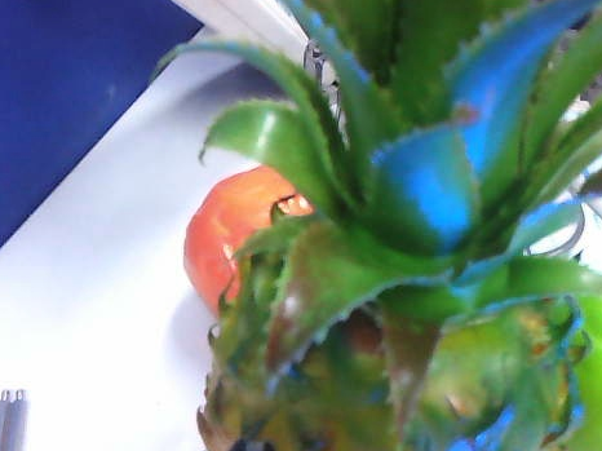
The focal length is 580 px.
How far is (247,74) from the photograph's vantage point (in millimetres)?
478

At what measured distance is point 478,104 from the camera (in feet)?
0.28

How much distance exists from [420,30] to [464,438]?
0.08 metres

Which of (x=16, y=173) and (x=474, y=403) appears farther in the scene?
(x=16, y=173)

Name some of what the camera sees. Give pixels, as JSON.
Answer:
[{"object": "pineapple", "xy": [403, 293]}]

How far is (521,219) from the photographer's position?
0.334 feet

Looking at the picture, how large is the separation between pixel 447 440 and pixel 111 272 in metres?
0.22

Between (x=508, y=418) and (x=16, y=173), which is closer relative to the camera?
(x=508, y=418)

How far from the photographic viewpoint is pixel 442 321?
0.11 m

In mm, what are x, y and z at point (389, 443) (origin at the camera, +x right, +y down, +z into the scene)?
(17, 43, 116)

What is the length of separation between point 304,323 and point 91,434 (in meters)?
0.18

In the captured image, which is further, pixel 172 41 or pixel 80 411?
pixel 172 41

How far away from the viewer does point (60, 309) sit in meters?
0.28

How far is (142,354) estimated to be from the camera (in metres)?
0.26

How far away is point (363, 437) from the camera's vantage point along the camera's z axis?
0.12 metres

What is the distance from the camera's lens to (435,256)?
10.7 centimetres

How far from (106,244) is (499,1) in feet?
0.88

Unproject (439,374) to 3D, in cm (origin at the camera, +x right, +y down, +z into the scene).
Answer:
(2.6, 2.8, 11.1)
